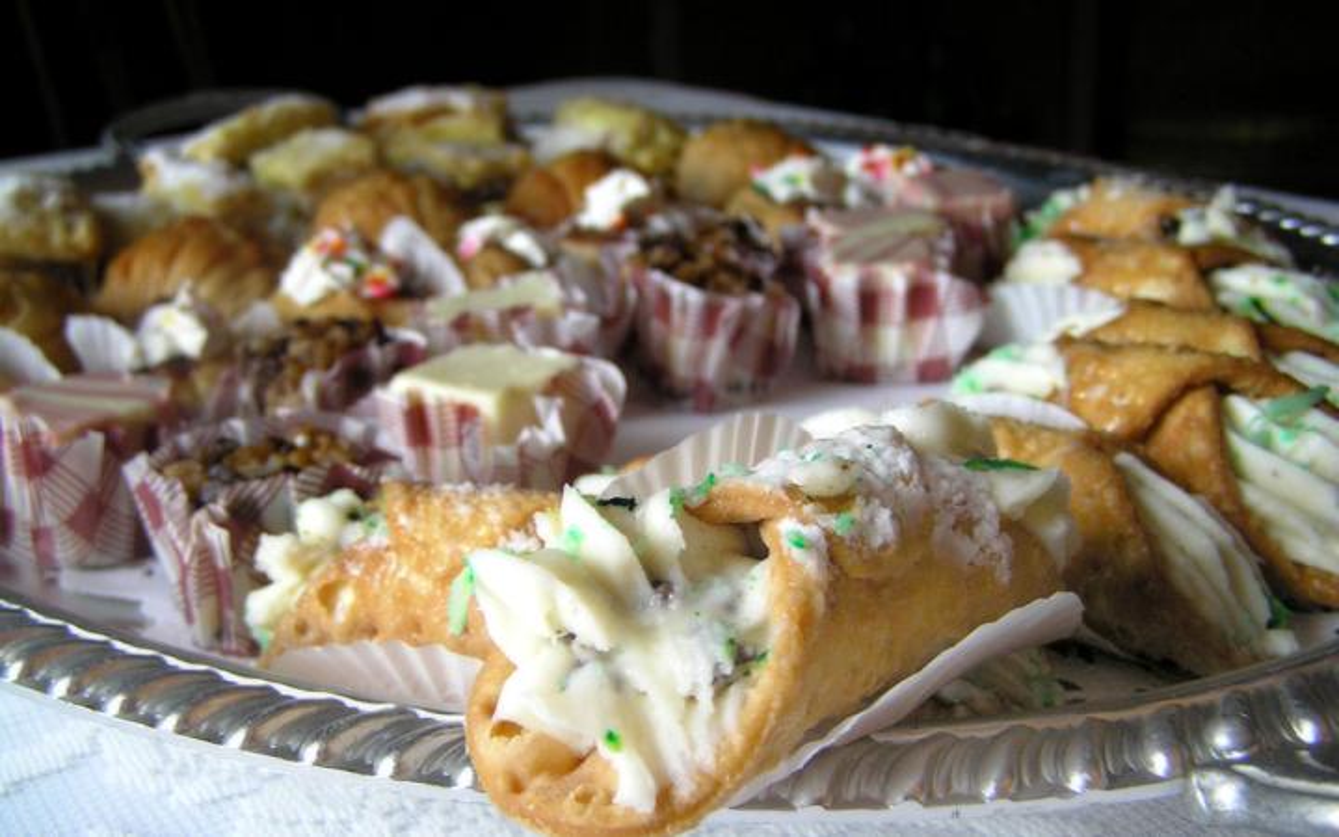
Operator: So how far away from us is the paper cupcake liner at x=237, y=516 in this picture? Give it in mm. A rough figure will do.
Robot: 419 mm
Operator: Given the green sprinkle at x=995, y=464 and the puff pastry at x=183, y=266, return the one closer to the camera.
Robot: The green sprinkle
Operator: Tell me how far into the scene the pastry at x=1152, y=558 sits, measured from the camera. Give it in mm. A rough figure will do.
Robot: 377 mm
